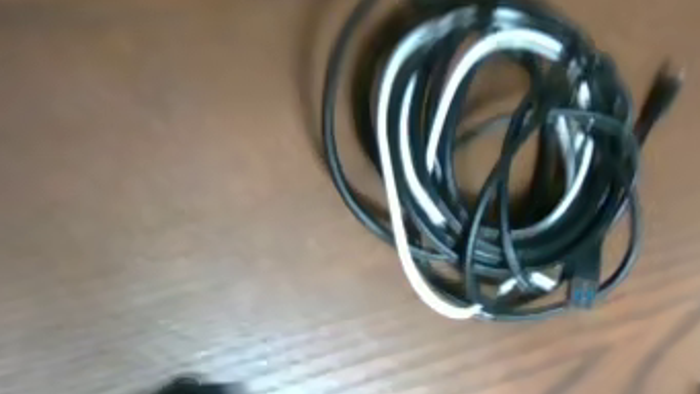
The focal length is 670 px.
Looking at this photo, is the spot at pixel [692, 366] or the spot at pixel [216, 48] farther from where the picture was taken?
It's the spot at pixel [692, 366].
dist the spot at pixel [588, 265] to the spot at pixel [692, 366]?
Just about 0.106 m.
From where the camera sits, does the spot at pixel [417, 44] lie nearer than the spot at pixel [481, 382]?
Yes.
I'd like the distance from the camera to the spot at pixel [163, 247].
Somewhere near 0.237 m.
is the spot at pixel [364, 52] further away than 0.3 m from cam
No.
